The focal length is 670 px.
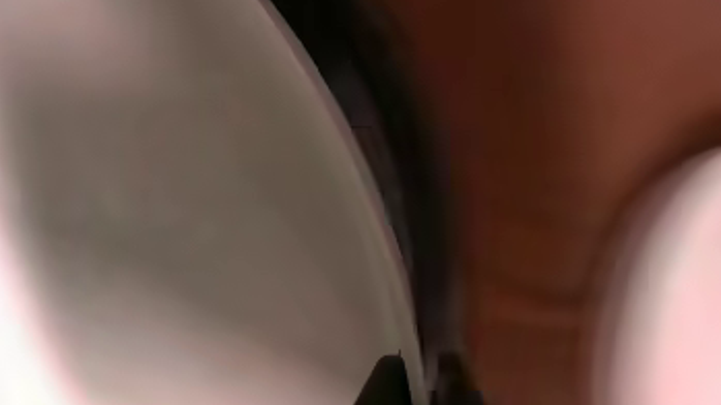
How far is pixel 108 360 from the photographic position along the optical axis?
123 millimetres

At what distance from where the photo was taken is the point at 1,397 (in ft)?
0.440

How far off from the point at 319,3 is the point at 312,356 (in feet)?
0.439

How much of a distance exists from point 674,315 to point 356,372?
26.1cm

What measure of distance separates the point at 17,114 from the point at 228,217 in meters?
0.043

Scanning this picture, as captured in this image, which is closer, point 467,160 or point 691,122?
point 467,160

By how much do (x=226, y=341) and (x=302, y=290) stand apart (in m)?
0.017

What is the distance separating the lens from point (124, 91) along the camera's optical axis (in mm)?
108

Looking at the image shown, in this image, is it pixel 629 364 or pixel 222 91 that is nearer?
pixel 222 91

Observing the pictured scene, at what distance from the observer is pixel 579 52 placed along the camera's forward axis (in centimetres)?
26.6

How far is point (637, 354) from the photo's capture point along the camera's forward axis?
310mm

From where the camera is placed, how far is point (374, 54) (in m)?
0.224

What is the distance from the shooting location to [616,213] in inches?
11.55

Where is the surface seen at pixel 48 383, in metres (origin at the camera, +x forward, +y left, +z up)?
(0.130, 0.057, -0.033)

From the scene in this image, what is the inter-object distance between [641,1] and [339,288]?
0.769ft

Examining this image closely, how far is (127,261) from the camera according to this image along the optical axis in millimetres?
116

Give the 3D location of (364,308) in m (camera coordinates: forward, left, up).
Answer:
(0.104, -0.001, -0.016)

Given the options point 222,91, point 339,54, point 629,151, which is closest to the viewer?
point 222,91

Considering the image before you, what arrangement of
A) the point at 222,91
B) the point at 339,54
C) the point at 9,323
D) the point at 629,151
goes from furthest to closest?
the point at 629,151 > the point at 339,54 > the point at 9,323 > the point at 222,91

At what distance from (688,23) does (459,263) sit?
6.17 inches

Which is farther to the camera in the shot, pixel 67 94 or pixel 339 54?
pixel 339 54

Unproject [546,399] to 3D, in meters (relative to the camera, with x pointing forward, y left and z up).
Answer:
(0.296, -0.083, -0.087)

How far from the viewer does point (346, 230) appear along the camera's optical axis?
102 millimetres
